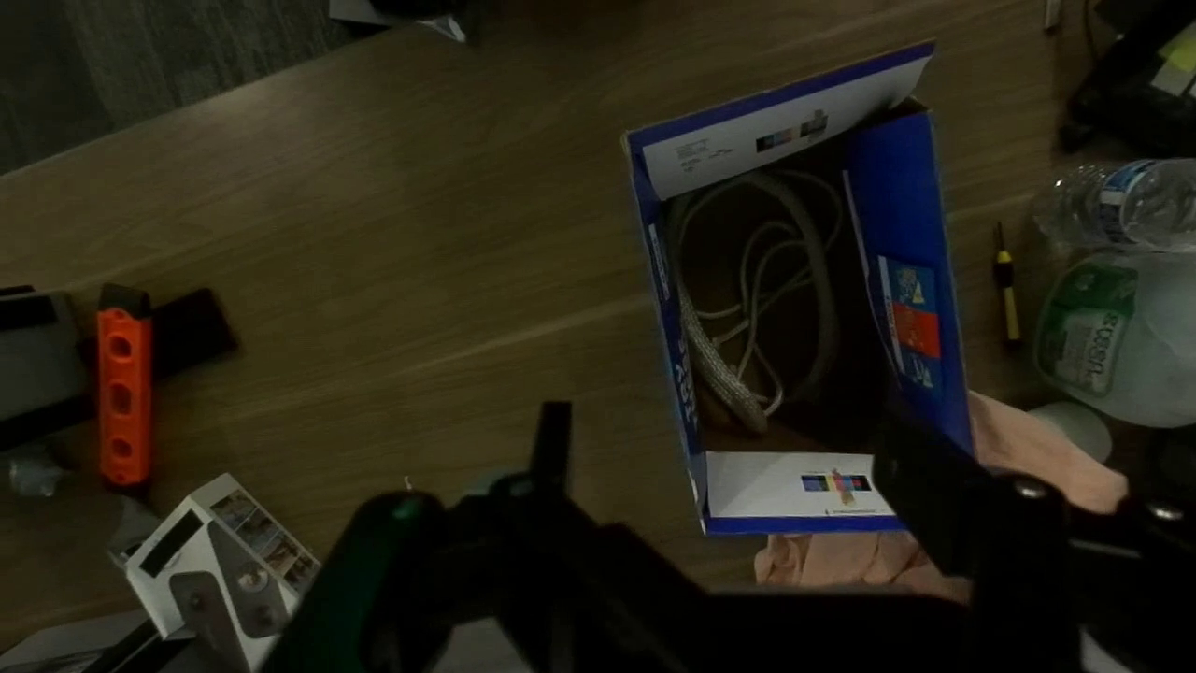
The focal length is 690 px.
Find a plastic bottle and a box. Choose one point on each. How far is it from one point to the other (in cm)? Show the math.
Plastic bottle: at (1123, 207), depth ≈ 44.6 cm
Box: at (841, 124), depth ≈ 39.7 cm
Difference in the image plane ≈ 20.4 cm
Depth difference = 44.6 - 39.7 = 4.9 cm
Straight-line distance = sqrt(difference in the image plane^2 + depth difference^2) = sqrt(20.4^2 + 4.9^2) = 21.0 cm
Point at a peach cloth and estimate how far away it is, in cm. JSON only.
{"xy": [1023, 445], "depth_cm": 49.8}
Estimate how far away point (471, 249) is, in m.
0.632
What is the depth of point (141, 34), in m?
1.365
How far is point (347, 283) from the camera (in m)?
0.654
